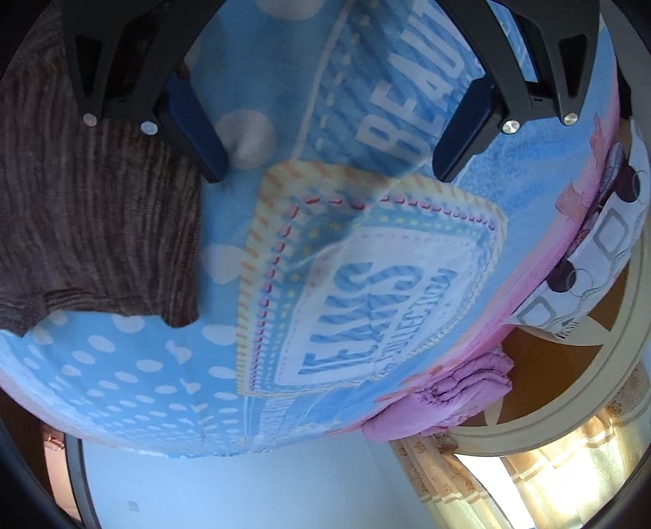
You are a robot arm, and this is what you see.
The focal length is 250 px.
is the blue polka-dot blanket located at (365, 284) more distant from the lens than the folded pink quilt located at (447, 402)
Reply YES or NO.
NO
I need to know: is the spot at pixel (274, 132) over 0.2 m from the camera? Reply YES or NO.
NO
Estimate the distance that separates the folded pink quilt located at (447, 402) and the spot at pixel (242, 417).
around 0.616 m
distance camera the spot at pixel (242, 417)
around 0.340 m
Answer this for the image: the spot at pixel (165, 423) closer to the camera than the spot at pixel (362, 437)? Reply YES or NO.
YES
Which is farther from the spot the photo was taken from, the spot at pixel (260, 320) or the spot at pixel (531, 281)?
the spot at pixel (531, 281)
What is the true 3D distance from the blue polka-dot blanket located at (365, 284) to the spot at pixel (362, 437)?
around 2.213 m
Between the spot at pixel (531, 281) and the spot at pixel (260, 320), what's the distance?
around 0.508 m
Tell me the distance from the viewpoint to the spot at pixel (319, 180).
around 0.125 m
